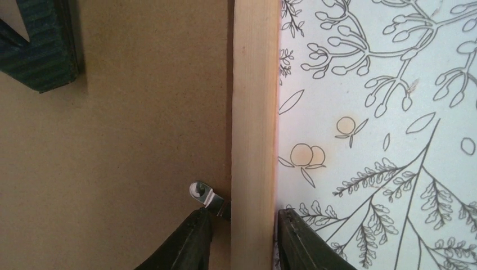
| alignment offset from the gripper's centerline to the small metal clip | Left by 1.9 cm / up by 0.5 cm. |
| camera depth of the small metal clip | 10.5 cm. |
